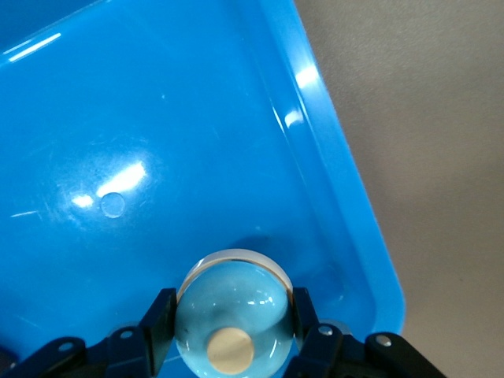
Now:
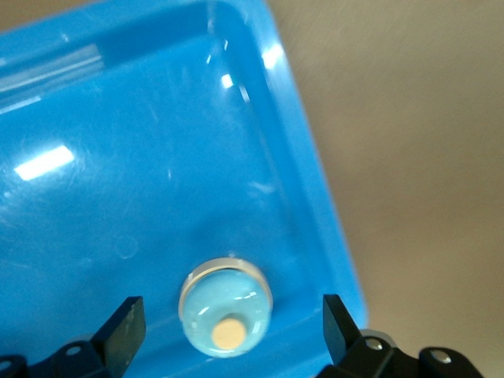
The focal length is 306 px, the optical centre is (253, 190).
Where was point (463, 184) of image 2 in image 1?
out of view
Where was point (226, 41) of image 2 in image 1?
out of view
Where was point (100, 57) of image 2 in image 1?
out of view
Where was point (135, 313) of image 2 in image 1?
on the gripper
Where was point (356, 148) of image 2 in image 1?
[386, 85]
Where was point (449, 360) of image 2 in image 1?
on the gripper
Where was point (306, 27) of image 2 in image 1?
out of view
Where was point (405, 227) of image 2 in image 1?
[463, 192]
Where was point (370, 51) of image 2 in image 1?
out of view
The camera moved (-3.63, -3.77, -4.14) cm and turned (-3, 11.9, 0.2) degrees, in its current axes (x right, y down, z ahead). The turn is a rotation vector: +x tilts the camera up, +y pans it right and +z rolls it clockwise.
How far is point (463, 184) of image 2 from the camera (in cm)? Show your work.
In image 1: out of view, so can't triangulate
Depth by eye ≈ 23.7 cm
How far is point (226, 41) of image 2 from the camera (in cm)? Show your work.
In image 1: out of view, so can't triangulate
Depth by eye ≈ 19.1 cm
